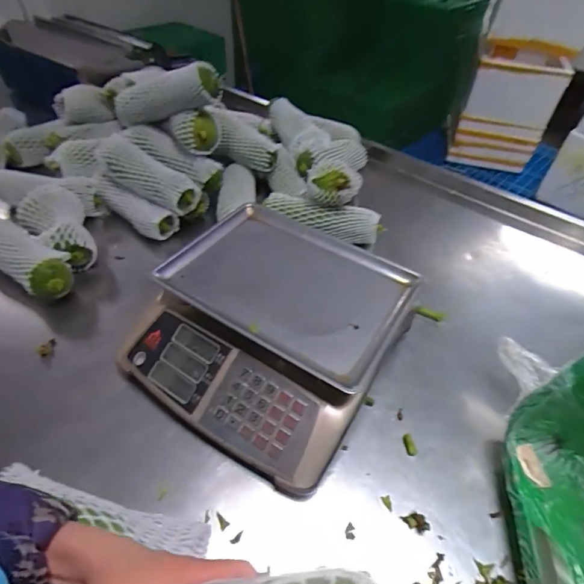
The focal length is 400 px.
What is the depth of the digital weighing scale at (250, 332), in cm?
59.0
